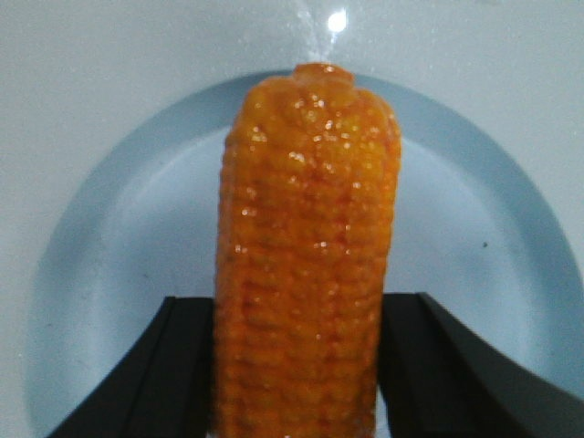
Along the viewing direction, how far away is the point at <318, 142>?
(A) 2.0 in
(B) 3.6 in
B
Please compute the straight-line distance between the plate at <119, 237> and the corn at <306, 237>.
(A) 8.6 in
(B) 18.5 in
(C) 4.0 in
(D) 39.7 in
C
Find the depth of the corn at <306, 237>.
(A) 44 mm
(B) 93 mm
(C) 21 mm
B
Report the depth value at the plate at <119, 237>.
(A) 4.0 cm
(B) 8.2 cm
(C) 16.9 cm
C
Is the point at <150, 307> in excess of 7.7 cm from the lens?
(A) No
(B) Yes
B
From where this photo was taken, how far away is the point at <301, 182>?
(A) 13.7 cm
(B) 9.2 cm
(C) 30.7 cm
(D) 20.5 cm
B
